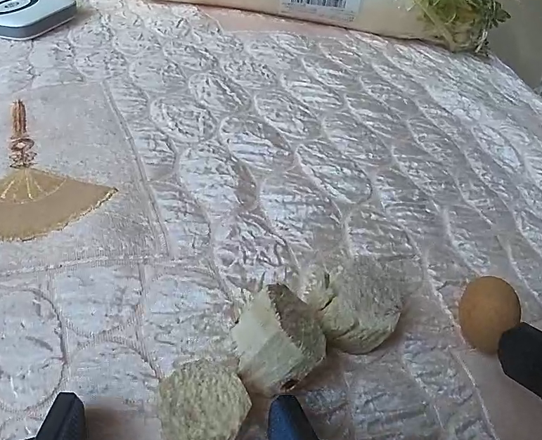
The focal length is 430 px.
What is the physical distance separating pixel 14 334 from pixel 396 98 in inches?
9.89

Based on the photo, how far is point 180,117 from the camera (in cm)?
21.2

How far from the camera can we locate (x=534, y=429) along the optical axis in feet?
0.444

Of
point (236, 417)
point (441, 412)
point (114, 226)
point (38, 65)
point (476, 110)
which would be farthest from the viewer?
point (476, 110)

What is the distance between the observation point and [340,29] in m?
0.331

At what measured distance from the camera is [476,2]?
1.028 ft

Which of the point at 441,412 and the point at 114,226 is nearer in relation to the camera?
the point at 441,412

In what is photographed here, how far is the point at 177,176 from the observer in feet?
0.602

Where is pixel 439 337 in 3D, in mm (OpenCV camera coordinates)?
(66, 41, 154)

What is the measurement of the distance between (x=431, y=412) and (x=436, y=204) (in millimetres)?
105

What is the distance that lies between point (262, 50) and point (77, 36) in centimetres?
12.6

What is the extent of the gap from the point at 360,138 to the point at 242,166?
0.072 m

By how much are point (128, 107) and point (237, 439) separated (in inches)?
6.67

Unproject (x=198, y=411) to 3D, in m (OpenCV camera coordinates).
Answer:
(-0.018, 0.050, 0.105)

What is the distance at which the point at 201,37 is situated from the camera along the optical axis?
0.913 ft

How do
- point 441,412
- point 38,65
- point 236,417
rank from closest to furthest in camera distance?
point 236,417
point 441,412
point 38,65

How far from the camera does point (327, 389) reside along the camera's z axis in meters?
0.131

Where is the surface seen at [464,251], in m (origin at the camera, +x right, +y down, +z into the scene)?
(0.091, 0.011, 0.188)

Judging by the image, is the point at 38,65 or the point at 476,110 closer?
the point at 38,65

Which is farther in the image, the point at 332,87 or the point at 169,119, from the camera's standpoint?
the point at 332,87

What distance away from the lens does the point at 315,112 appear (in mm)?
238

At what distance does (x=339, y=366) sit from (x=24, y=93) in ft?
0.705

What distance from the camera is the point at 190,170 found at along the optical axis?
186 mm
